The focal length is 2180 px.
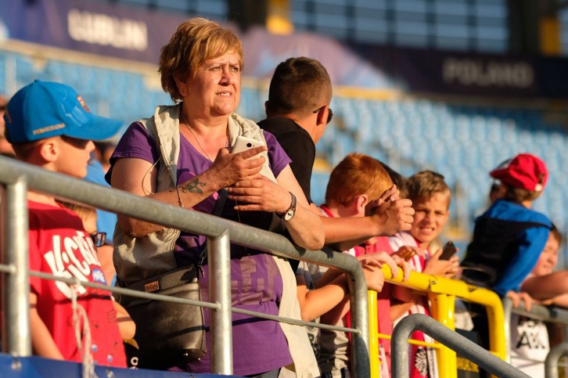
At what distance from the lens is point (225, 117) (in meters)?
6.39

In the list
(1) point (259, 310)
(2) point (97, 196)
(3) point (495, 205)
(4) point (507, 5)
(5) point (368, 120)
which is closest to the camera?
(2) point (97, 196)

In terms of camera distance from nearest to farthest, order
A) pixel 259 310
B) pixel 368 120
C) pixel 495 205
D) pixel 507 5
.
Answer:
pixel 259 310, pixel 495 205, pixel 368 120, pixel 507 5

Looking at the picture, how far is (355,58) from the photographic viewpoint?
41.1m

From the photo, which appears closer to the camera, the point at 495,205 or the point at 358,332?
the point at 358,332

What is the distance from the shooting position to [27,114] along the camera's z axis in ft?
17.1

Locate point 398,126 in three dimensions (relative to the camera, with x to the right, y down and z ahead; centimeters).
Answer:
(214, -117, 4059)

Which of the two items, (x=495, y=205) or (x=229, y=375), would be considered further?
(x=495, y=205)

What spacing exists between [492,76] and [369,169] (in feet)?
118

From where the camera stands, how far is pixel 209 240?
553 centimetres

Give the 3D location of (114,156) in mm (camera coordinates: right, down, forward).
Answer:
(-472, -89, 6074)

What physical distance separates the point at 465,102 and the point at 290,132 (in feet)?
121

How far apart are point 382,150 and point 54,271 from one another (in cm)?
3246

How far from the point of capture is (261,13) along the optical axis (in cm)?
4348

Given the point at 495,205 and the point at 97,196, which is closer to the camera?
the point at 97,196

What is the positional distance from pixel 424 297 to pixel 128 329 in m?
3.47

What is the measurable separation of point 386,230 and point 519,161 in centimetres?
359

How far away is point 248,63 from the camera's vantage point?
37740 millimetres

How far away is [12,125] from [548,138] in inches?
1476

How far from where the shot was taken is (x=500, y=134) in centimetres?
4175

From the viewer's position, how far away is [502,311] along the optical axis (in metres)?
9.40

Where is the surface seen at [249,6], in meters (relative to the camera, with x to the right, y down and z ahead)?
(-0.69, -3.69, 44.08)

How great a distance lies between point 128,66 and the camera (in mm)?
36926
